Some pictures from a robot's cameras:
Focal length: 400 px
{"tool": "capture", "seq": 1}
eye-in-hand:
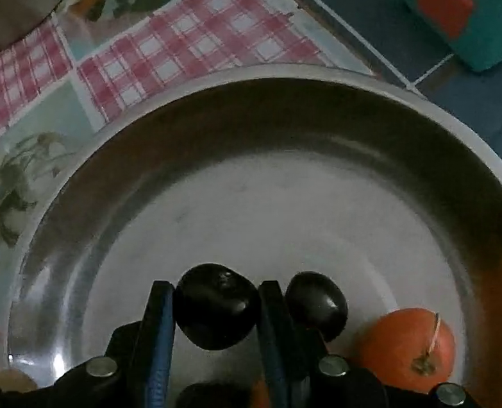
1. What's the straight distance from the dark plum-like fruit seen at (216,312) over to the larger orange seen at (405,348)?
6.6 centimeters
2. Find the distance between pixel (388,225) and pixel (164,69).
15.0 centimeters
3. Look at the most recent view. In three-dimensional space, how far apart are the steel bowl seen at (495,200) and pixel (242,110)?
11.6 centimeters
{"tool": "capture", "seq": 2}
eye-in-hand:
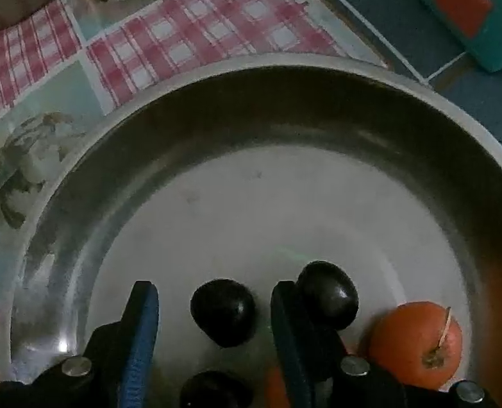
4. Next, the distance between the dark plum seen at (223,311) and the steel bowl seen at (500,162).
12.4 centimeters
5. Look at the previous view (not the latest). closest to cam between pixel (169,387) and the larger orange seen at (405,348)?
the larger orange seen at (405,348)
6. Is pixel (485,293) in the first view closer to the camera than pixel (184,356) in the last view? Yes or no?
yes
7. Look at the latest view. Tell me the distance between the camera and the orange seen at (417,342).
12.3 centimeters
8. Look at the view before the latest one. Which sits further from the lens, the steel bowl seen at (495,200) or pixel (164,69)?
pixel (164,69)
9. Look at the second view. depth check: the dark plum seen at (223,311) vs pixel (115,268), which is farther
pixel (115,268)
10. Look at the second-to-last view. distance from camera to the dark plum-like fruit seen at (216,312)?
11.4 centimeters
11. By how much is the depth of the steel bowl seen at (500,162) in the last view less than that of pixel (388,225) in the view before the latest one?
3.1 centimeters
